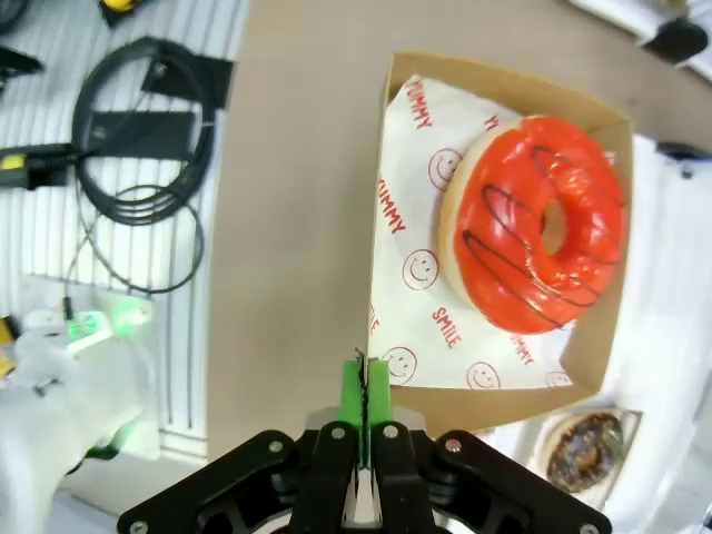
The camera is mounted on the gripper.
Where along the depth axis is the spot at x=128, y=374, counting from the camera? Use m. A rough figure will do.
0.44m
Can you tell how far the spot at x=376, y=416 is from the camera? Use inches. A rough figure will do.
4in
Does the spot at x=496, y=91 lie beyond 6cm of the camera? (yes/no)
yes
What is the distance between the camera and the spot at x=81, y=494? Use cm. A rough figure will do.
132cm
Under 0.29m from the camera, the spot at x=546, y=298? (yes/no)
yes
